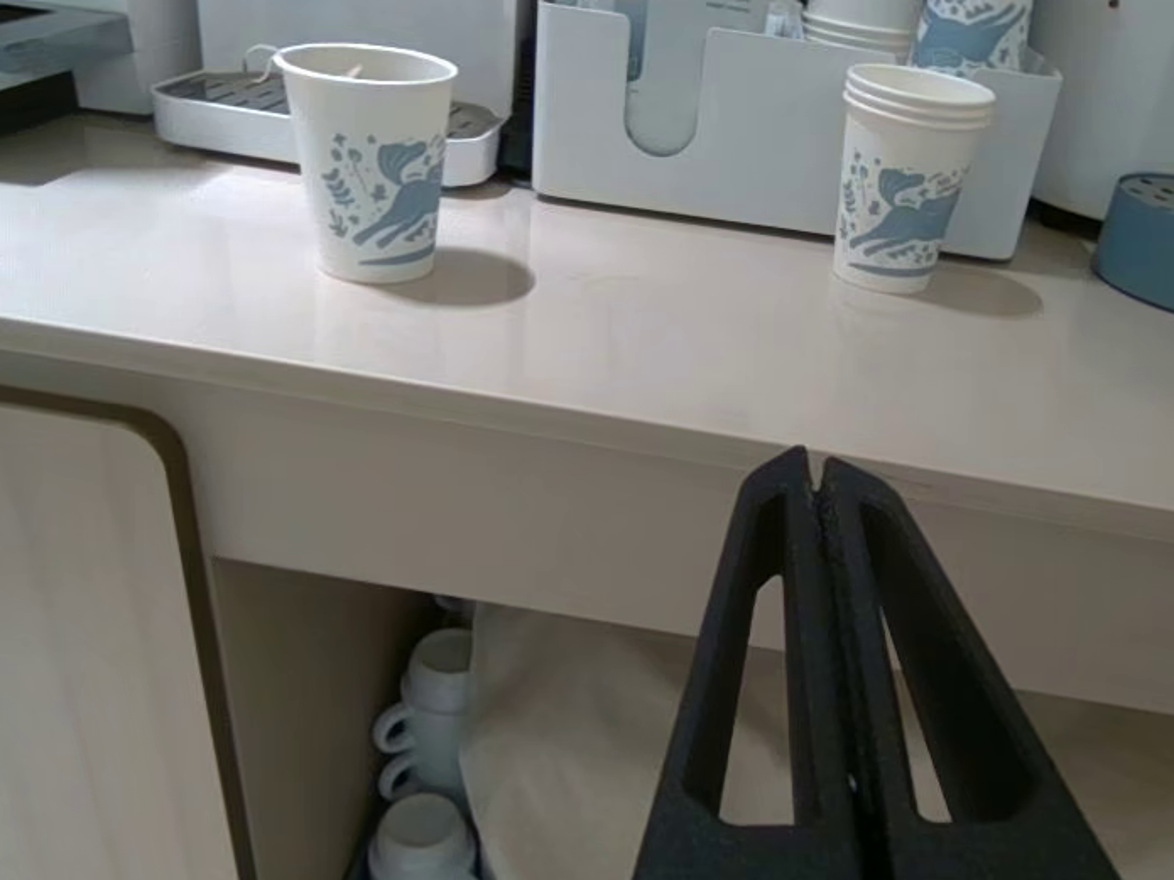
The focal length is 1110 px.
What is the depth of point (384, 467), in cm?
45.3
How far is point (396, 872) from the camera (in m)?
0.76
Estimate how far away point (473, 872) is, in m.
0.78
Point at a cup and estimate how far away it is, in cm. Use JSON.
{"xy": [362, 88], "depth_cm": 44.8}
